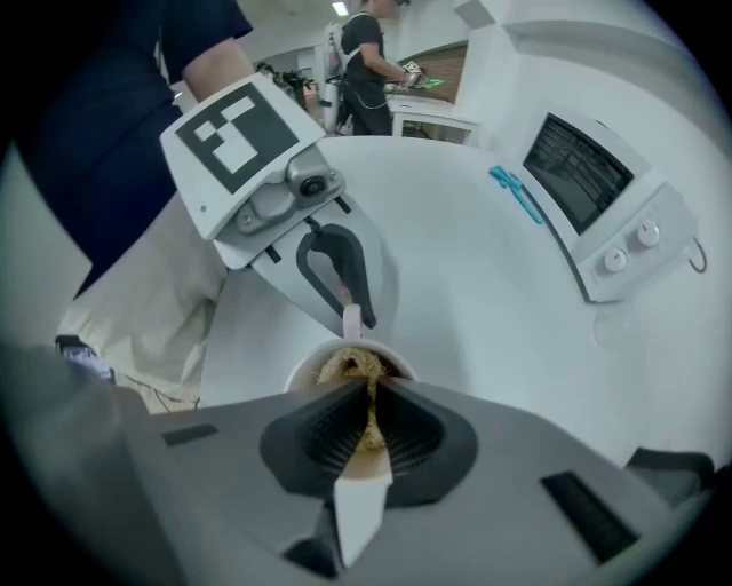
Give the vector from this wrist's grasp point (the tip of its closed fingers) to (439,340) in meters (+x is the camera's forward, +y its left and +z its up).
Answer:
(0.083, -0.088, -0.004)

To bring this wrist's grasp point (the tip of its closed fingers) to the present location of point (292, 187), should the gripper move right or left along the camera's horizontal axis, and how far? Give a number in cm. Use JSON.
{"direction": "left", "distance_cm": 3.7}

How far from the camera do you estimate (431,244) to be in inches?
9.94

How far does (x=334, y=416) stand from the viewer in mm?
63

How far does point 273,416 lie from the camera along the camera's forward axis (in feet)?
0.163

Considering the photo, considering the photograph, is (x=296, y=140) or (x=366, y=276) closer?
(x=296, y=140)

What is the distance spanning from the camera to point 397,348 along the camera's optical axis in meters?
0.187

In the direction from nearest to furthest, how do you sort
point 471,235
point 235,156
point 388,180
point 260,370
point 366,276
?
point 235,156 < point 366,276 < point 260,370 < point 471,235 < point 388,180

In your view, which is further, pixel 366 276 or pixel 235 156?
pixel 366 276

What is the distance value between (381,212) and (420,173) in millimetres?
183

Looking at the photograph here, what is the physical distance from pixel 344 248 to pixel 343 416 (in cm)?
11.9

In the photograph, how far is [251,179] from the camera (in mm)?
65

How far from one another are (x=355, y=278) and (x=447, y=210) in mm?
258

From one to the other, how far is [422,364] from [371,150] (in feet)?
1.770

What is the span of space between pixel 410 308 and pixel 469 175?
411 millimetres

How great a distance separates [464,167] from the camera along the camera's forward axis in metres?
0.379

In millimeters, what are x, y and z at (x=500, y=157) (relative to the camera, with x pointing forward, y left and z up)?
(450, -483, 500)

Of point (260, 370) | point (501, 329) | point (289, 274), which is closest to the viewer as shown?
point (289, 274)

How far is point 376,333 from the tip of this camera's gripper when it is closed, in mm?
89

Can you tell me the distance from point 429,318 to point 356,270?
115mm

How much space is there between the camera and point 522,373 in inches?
6.47

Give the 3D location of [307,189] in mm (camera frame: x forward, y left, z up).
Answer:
(86, 36, 58)

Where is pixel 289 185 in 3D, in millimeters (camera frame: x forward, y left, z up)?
(84, 46, 60)

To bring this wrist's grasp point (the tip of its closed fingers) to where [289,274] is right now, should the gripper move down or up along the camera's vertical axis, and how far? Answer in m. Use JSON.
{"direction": "up", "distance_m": 0.065}

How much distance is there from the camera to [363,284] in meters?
0.142

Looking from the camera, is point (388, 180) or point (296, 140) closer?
point (296, 140)

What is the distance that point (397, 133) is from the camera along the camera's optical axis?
85.6 cm
